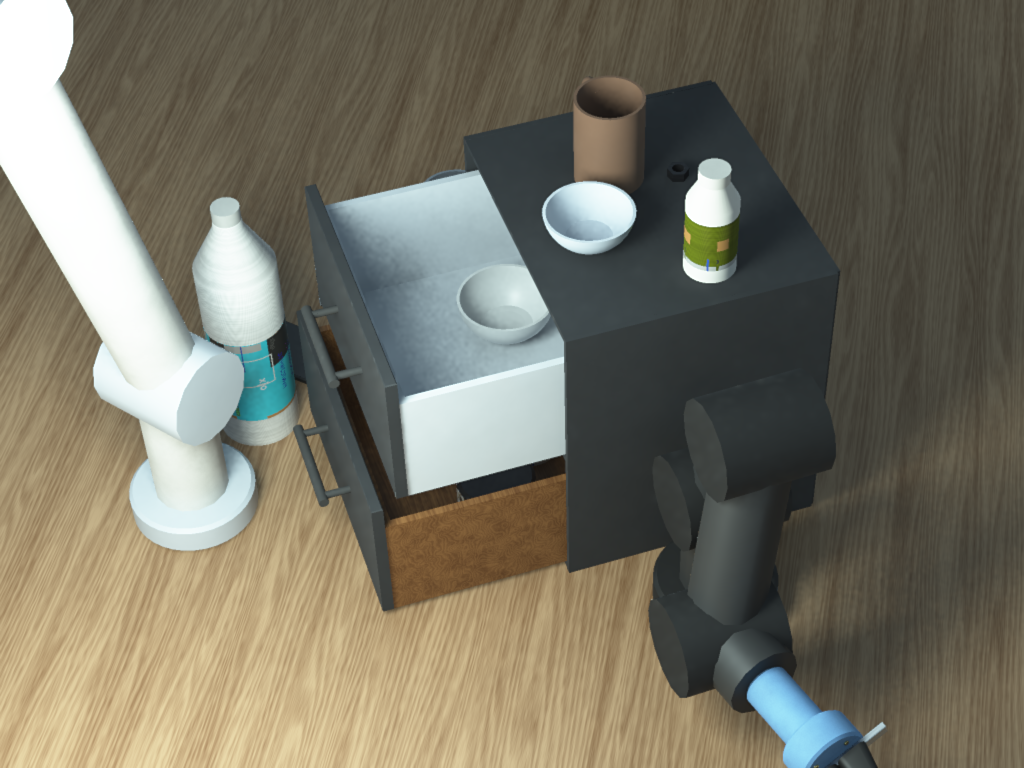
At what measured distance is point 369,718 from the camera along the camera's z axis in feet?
6.539

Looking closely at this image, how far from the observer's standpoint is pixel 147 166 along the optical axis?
2.600 m

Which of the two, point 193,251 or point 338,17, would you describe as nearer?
point 193,251

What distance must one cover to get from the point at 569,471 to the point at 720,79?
876mm

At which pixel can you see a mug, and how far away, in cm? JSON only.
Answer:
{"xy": [609, 132], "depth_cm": 195.4}

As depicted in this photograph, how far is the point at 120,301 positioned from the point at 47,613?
39.8 centimetres

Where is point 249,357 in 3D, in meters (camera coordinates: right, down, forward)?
(-0.279, -0.028, 2.155)

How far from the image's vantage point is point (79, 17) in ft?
9.296

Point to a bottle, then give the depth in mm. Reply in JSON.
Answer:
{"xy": [247, 323], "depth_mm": 2120}

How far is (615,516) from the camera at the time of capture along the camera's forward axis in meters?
2.073

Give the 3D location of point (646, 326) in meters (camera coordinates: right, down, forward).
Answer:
(0.126, -0.054, 1.892)

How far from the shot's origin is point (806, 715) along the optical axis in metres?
1.807

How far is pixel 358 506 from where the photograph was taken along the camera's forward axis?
2.054 metres

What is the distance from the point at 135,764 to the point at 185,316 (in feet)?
2.060

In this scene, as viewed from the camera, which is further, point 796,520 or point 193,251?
point 193,251

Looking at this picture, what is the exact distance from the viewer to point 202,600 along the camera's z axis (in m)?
2.102

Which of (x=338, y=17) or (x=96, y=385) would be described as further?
(x=338, y=17)

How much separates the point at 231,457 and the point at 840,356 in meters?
0.701

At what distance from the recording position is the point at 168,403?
1993 mm
